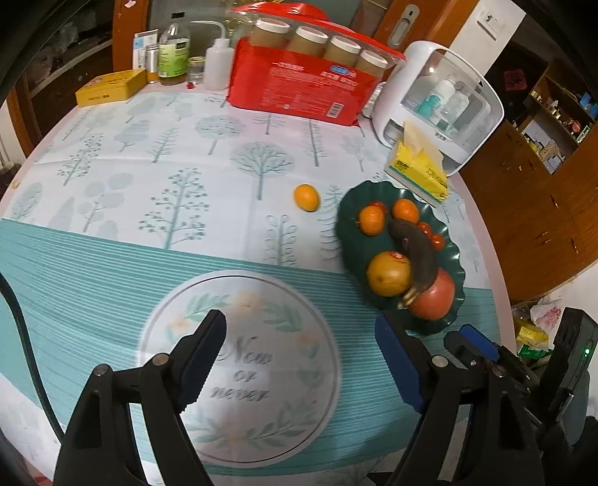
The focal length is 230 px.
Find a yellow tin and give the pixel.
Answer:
[110, 88]

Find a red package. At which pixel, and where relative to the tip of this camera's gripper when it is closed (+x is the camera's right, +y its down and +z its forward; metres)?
(299, 90), offset (0.004, -0.338, 0.219)

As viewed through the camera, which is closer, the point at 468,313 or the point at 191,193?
the point at 191,193

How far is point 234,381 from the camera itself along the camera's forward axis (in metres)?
0.18

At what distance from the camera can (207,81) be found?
380mm

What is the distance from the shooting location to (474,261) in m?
0.38

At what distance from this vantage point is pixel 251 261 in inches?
9.66

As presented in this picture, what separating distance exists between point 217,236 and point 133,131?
28.1cm

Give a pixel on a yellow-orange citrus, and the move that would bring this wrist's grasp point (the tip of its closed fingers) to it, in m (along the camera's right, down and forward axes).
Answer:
[388, 274], offset (0.098, -0.013, 0.103)

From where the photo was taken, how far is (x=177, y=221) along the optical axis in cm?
24.0

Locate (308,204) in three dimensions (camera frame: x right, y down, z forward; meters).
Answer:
(0.014, -0.062, 0.284)

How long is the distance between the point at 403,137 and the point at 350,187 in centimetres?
21.2

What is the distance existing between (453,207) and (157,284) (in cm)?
58.1

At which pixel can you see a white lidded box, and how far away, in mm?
[437,108], 371 mm

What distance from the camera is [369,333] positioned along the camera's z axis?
9.65 inches

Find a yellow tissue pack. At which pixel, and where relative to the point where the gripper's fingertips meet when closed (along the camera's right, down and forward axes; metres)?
(417,165), offset (0.225, -0.202, 0.237)

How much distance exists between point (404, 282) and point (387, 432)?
18.0cm

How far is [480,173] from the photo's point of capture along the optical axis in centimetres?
149.5

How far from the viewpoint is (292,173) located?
32.7cm

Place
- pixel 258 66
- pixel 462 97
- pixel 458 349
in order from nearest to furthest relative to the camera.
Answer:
pixel 458 349
pixel 258 66
pixel 462 97

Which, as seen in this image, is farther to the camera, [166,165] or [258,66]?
[258,66]

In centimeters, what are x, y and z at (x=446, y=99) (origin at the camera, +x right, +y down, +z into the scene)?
(35.1, -36.3, 36.4)

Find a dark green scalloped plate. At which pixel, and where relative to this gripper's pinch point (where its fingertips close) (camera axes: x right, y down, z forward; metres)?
(350, 224), offset (0.067, -0.072, 0.158)
